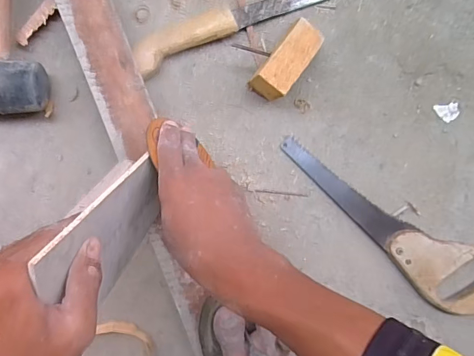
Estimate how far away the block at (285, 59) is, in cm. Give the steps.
Opposite edges: (316, 28), (261, 96)
Actual size ≈ 10.4 cm
Size in the image = √((316 − 261)² + (96 − 28)²) = 87 px
Focal length ≈ 410 px
Depth = focal length × actual size / size in the image = 410 × 10.4 / 87 = 49.0 cm
